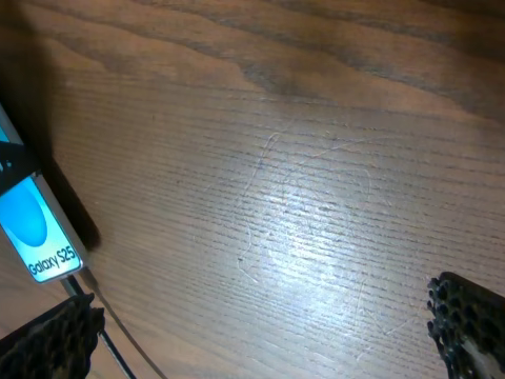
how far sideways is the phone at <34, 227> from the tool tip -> 145 millimeters left.
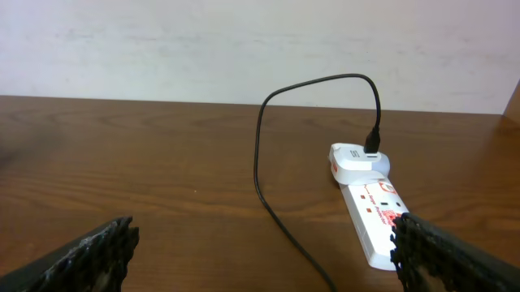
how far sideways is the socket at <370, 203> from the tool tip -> 132 millimeters right.
